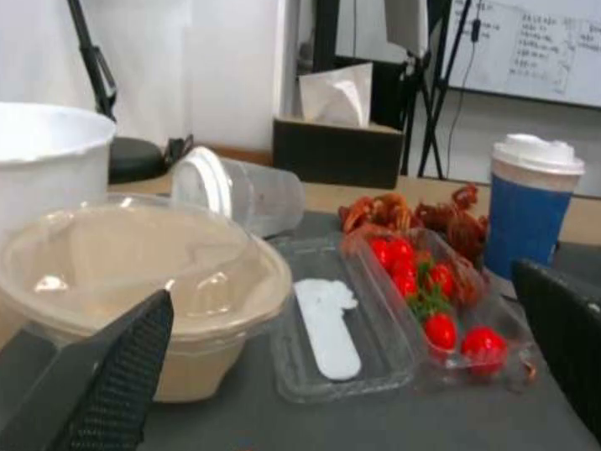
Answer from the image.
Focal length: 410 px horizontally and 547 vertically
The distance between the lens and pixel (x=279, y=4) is 74.7cm.
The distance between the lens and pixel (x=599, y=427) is 8.3cm.
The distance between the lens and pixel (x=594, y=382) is 8.3cm.
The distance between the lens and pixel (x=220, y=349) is 24.6cm.
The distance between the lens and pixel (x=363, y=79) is 71.8cm.
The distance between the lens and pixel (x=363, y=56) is 246.3cm.
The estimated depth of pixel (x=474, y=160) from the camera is 278.0cm.
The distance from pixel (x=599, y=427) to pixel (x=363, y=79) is 67.4cm.
